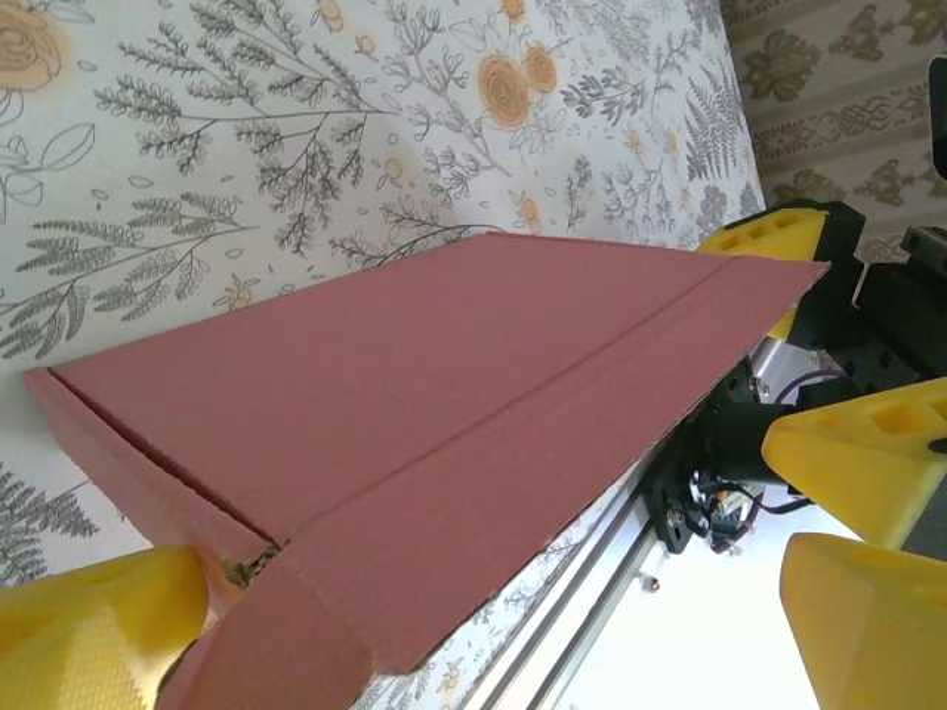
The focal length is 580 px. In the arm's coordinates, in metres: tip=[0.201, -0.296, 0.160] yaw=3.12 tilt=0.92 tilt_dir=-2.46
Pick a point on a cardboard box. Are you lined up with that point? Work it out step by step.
Cardboard box: at (406, 422)
Going straight down, the gripper lands at: (188, 488)
Offset right in the picture ≈ 0.000 m
Offset up in the picture ≈ 0.024 m
Picture right, in the arm's axes = (cos(yaw), sin(yaw)) = (cos(3.12), sin(3.12)) = (-1.000, 0.022)
Picture up, in the arm's axes = (-sin(yaw), cos(yaw)) = (-0.022, -1.000)
Move = offset right × picture right + offset up × picture up = 0.000 × (-1.000, 0.022) + 0.024 × (-0.022, -1.000) = (-0.001, -0.024) m
Target = tip + move = (0.201, -0.296) + (-0.001, -0.024) = (0.200, -0.320) m
Length of the move = √((-0.001)² + (-0.024)²) = 0.024 m
Lined up (within 0.02 m)? 0.024 ≥ 0.02, so no
